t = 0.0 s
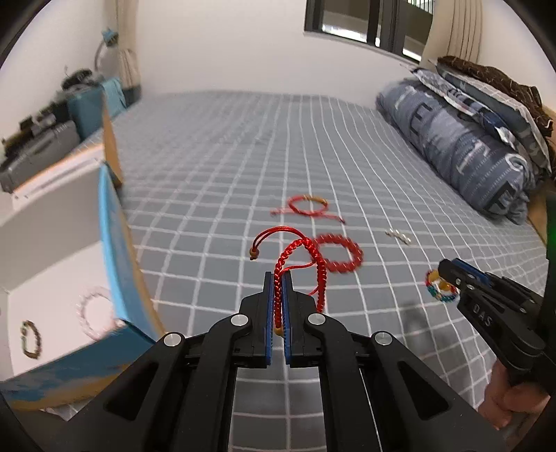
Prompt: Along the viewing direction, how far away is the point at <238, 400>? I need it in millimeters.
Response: 143

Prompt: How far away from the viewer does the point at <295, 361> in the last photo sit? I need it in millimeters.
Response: 63

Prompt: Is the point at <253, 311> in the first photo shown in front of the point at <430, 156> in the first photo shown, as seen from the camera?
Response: yes

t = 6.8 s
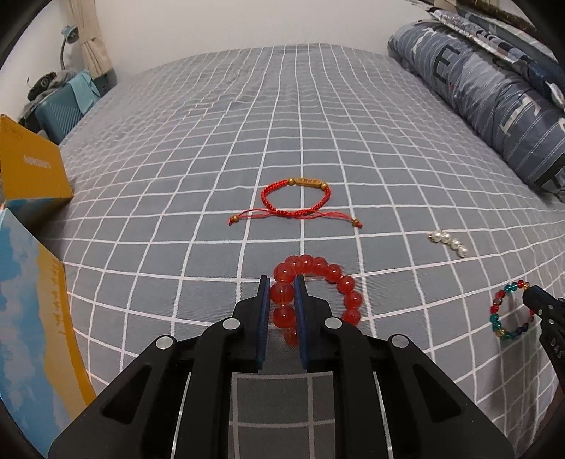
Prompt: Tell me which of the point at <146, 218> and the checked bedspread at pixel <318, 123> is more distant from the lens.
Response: checked bedspread at pixel <318, 123>

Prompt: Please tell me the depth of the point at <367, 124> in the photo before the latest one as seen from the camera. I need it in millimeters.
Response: 827

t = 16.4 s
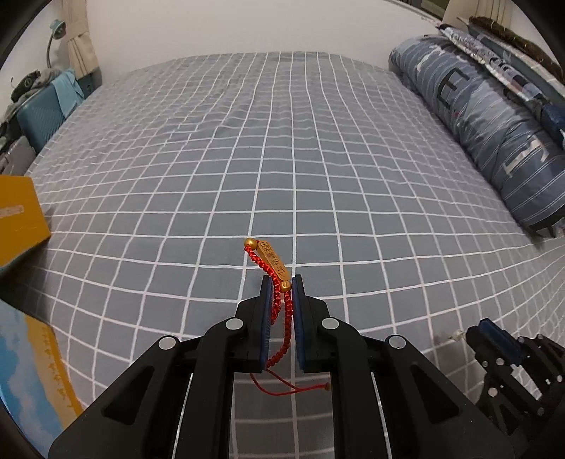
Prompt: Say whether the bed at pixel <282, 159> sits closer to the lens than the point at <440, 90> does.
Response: yes

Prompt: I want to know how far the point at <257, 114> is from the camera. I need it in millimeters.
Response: 418

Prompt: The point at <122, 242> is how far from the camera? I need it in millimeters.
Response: 214

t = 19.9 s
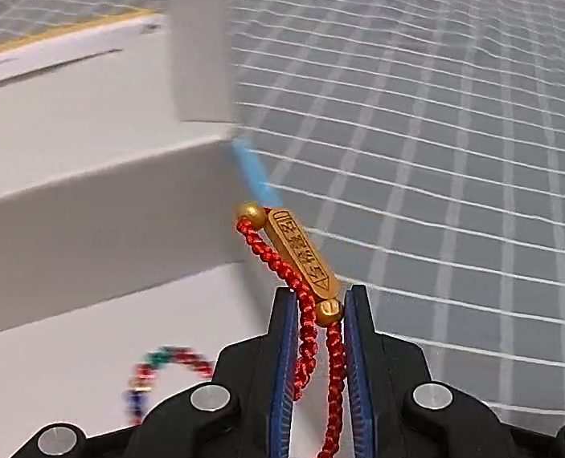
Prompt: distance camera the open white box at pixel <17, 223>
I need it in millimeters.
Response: 245

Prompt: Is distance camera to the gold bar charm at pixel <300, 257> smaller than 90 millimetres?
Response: no

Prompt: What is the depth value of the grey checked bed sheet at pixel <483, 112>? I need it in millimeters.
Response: 497

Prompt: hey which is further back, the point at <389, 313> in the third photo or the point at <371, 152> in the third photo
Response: point at <371, 152> in the third photo

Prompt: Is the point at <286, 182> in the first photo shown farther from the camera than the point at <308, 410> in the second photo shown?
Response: yes

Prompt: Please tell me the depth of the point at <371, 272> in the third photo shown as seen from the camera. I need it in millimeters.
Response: 210

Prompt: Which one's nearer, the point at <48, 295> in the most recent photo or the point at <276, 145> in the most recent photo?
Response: point at <48, 295> in the most recent photo

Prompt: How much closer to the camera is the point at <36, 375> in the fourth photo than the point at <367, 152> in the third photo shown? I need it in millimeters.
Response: 70

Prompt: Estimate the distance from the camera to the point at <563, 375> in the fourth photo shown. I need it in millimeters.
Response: 292

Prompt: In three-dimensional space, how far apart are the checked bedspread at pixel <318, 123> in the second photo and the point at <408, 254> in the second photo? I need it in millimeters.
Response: 265

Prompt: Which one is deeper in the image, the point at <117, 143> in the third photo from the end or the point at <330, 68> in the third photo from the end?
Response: point at <330, 68> in the third photo from the end

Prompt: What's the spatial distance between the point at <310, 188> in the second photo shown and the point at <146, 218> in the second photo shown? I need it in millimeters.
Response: 184

